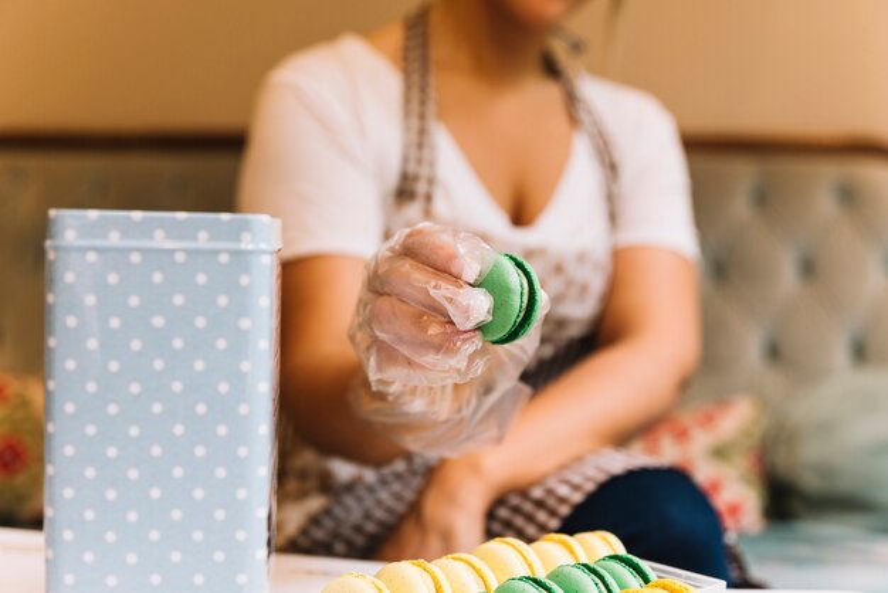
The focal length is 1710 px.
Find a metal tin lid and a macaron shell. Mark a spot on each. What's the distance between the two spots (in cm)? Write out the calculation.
Metal tin lid: at (161, 230), depth ≈ 81.3 cm
Macaron shell: at (529, 300), depth ≈ 87.9 cm
Difference across the image ≈ 18.2 cm
Depth difference = 87.9 - 81.3 = 6.6 cm
Straight-line distance = √(difference across the image² + depth difference²) = √(18.2² + 6.6²) = 19.4 cm
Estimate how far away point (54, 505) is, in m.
0.820
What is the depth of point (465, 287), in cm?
88.7
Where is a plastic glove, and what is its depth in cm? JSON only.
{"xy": [434, 345], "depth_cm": 92.6}
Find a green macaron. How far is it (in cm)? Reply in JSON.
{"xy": [511, 298], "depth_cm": 87.3}
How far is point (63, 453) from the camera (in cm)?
81.8
